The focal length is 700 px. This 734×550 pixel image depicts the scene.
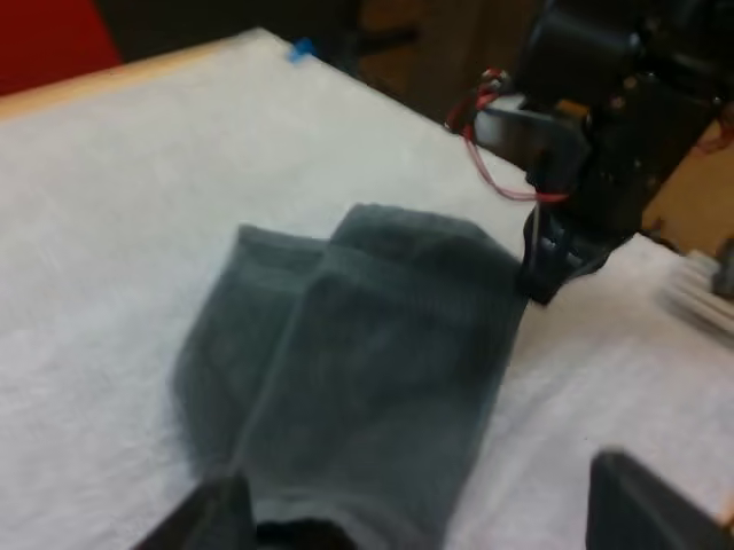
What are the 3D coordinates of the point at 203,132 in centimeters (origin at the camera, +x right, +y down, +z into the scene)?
(-13.7, -11.9, 53.7)

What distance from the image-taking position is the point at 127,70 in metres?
0.573

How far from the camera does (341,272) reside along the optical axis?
0.429m

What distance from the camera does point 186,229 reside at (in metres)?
0.457

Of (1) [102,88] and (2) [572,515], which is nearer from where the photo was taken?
(2) [572,515]

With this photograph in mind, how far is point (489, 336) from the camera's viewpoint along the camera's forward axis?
0.413 meters

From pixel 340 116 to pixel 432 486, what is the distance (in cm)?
34.9

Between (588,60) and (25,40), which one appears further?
(25,40)

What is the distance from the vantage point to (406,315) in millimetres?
420

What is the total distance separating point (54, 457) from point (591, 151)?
276 millimetres

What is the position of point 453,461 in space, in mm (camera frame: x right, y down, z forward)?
(37, 91, 368)

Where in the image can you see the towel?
(345, 379)

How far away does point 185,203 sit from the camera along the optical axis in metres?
0.476

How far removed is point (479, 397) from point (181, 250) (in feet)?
0.679

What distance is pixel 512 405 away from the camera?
1.354 ft

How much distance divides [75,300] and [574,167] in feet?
0.923

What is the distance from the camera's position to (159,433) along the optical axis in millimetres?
351

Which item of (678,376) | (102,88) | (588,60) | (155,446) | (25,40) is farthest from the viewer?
(25,40)
